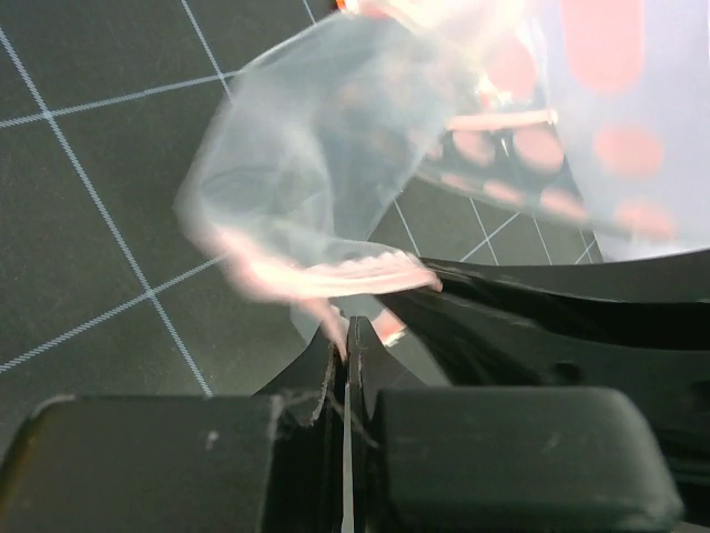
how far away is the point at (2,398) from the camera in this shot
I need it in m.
Looks like 0.20 meters.
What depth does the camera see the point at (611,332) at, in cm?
13 centimeters, roughly.
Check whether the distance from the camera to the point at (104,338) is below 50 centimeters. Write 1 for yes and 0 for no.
1
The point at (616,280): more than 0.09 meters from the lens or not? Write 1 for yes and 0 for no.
1
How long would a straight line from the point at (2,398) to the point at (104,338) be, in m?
Approximately 0.05 meters.
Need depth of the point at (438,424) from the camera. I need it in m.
I'd estimate 0.03 meters.
